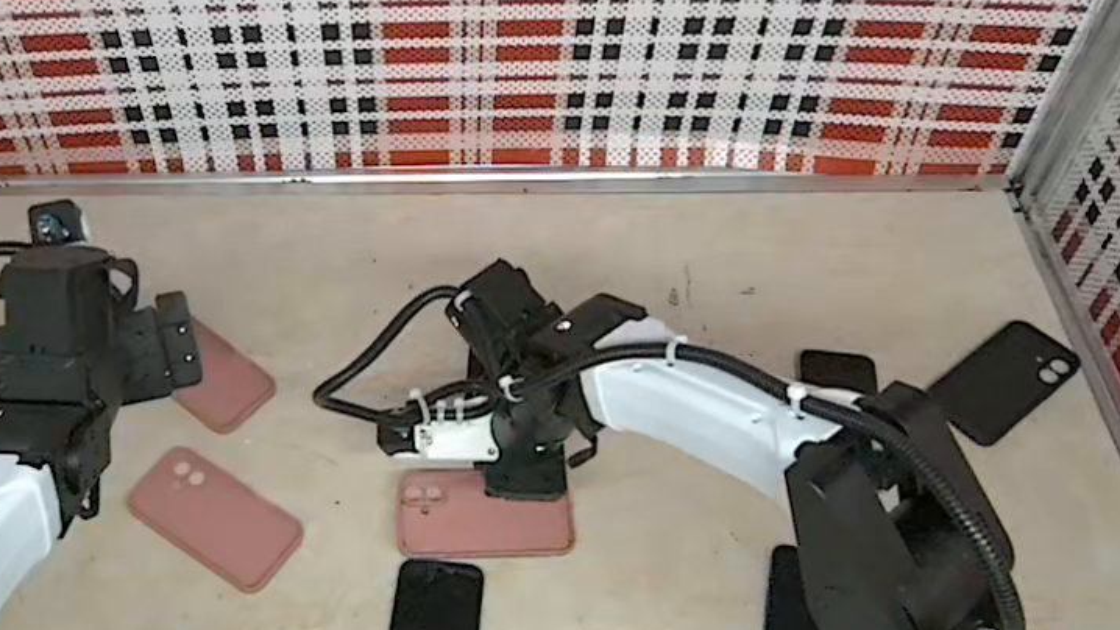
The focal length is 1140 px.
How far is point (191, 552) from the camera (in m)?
0.964
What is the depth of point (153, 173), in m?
1.279
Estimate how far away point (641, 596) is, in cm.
94.1
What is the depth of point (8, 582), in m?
0.562
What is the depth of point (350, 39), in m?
1.156
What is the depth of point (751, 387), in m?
0.635
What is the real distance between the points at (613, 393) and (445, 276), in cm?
47.0
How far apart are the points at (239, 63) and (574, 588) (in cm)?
62.1
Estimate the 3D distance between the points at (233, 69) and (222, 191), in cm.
17.6
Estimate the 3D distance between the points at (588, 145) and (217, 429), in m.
0.521
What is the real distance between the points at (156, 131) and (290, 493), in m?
0.463
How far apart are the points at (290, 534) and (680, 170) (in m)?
0.606
